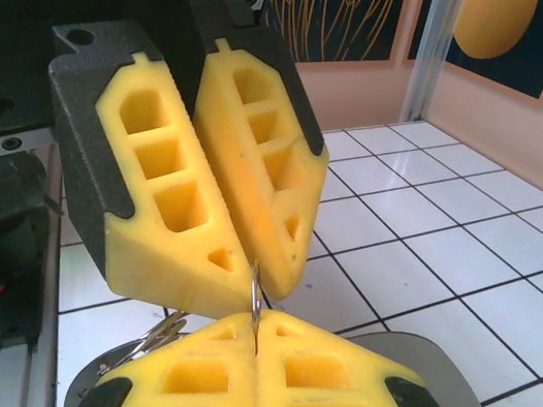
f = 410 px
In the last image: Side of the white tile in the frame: right.
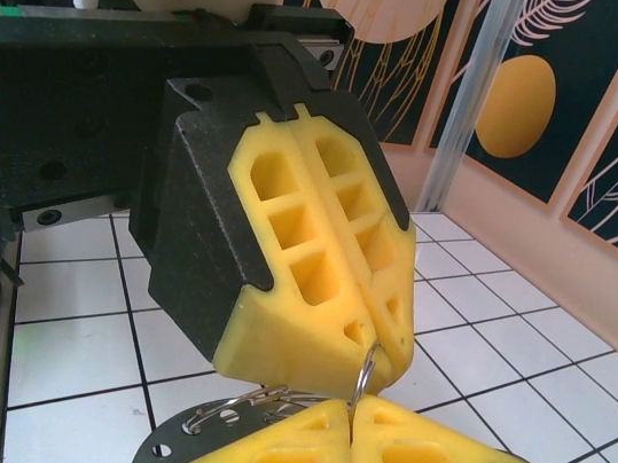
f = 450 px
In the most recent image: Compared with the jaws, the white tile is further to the left in the image.
